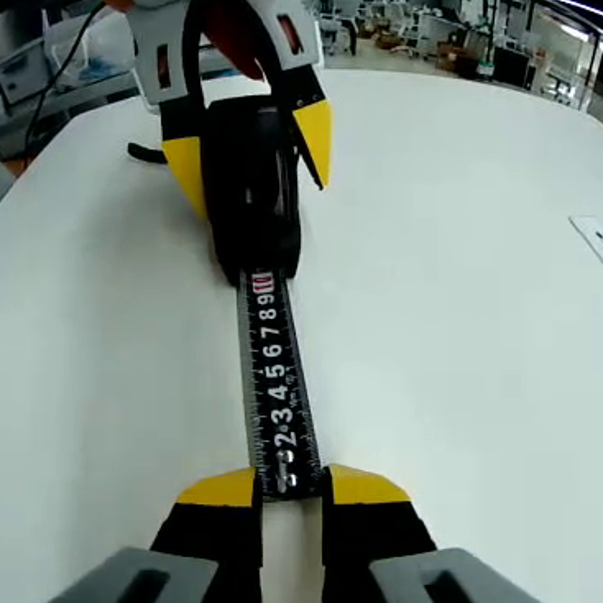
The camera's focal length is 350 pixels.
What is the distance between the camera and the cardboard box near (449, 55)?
3.316m.
